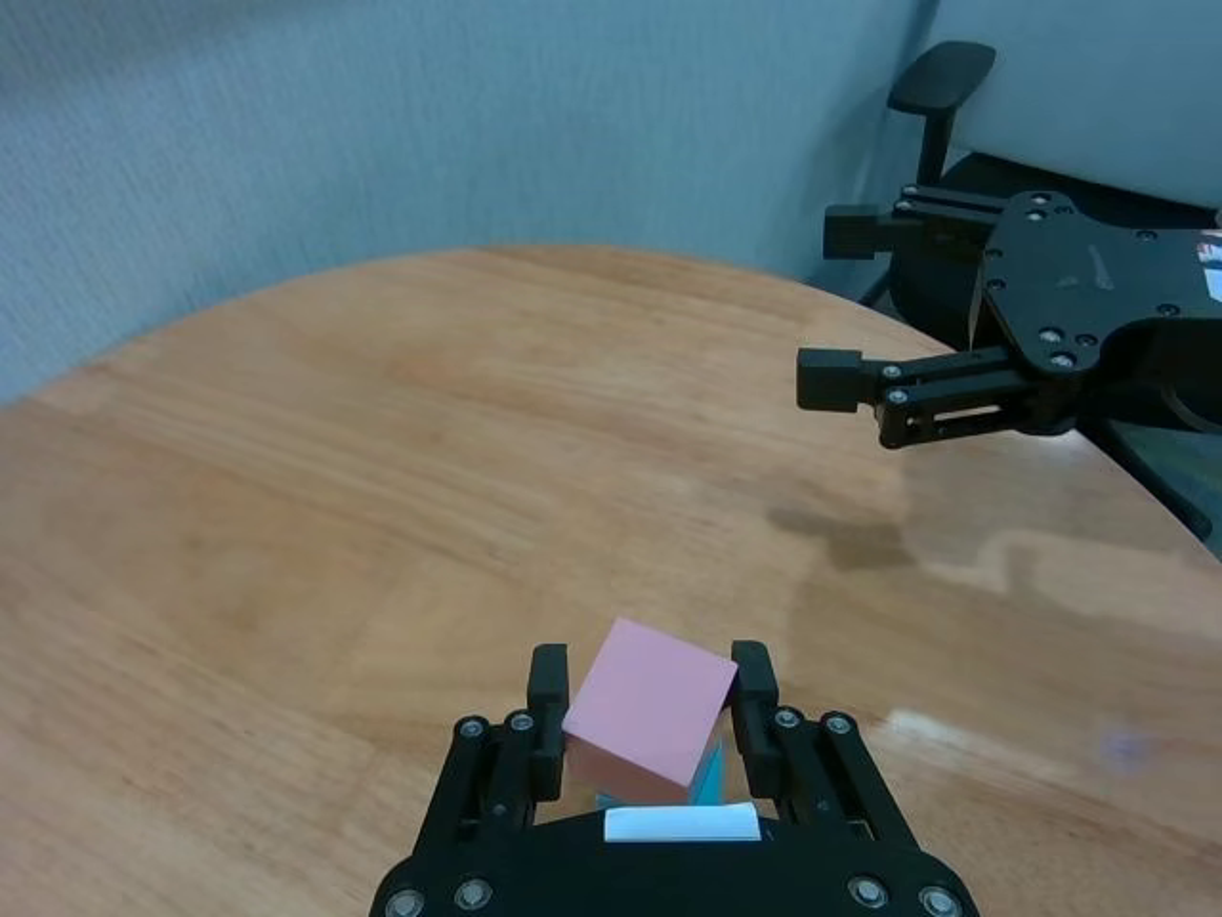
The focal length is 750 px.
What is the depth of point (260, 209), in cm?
43.2
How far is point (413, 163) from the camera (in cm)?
50.3
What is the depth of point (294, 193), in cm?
44.5
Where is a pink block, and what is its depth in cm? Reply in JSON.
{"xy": [646, 705], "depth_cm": 16.2}
